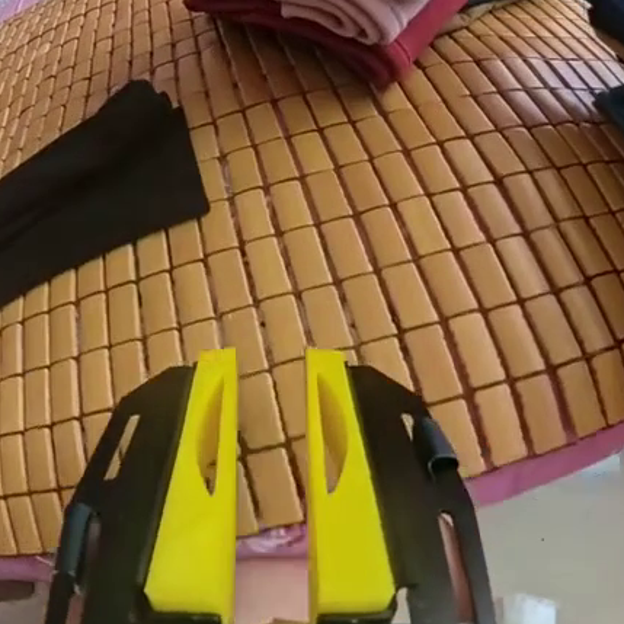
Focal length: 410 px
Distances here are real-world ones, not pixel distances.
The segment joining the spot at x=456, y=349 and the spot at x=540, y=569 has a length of 56.7cm.
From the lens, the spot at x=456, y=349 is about 18.3cm away.
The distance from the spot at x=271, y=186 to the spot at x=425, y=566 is 21.0cm.
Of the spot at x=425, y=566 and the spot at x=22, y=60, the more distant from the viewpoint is the spot at x=22, y=60.
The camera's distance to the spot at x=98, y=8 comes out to 38.0cm.
